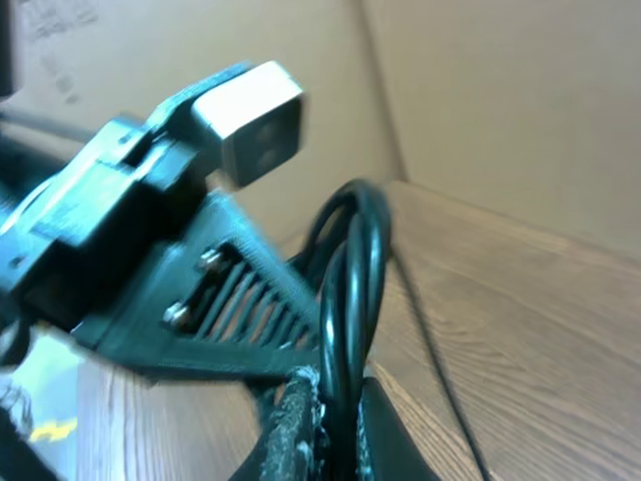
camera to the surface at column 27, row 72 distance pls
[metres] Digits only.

0.739

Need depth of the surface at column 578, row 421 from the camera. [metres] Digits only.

0.440

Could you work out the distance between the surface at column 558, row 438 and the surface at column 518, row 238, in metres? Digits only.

0.376

